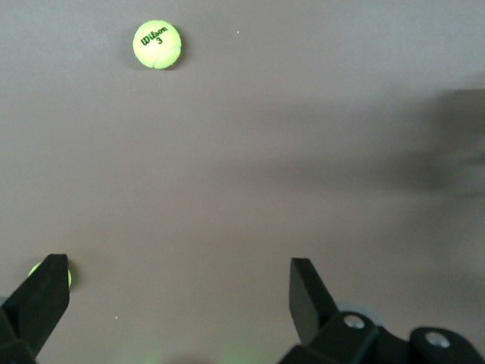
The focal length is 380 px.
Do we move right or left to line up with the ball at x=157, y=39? left
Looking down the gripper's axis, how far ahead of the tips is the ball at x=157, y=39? 37.0 centimeters
